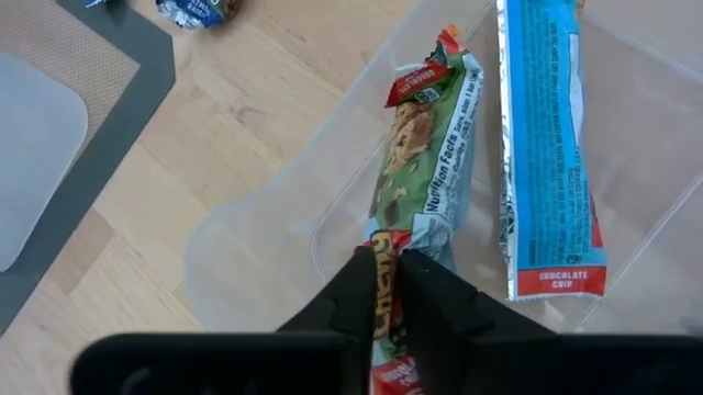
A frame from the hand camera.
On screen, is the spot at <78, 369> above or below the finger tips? below
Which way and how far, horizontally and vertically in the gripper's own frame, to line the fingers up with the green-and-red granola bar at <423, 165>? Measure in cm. 1.1 centimeters to the right, then 2.9 centimeters up
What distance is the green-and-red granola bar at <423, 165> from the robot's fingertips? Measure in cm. around 3.1 centimeters
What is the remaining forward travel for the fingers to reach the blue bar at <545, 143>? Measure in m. around 0.040 meters
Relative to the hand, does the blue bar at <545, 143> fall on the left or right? right
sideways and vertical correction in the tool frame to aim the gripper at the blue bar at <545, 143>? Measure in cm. 6.4 centimeters to the right, then 2.9 centimeters up
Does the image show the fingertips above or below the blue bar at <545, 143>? below
